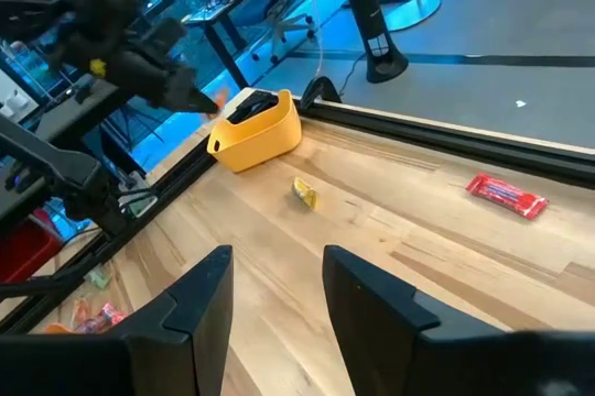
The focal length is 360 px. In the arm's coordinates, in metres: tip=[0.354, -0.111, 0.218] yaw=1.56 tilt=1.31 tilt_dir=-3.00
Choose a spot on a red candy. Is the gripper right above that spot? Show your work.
Red candy: at (527, 204)
Spot straight below the gripper: below the picture
Gap right in the picture ≈ 0.141 m
Gap up in the picture ≈ 0.169 m
Picture right, in the arm's axes = (cos(yaw), sin(yaw)) = (cos(1.56), sin(1.56)) = (0.011, 1.000)
Picture up, in the arm's axes = (-sin(yaw), cos(yaw)) = (-1.000, 0.011)
Move = gap right × picture right + gap up × picture up = 0.141 × (0.011, 1.000) + 0.169 × (-1.000, 0.011) = (-0.167, 0.143) m
Target = tip + move = (0.354, -0.111) + (-0.167, 0.143) = (0.187, 0.032) m
Distance to move = √((-0.167)² + 0.143²) = 0.220 m
Lined up (within 0.02 m)? 0.220 ≥ 0.02, so no
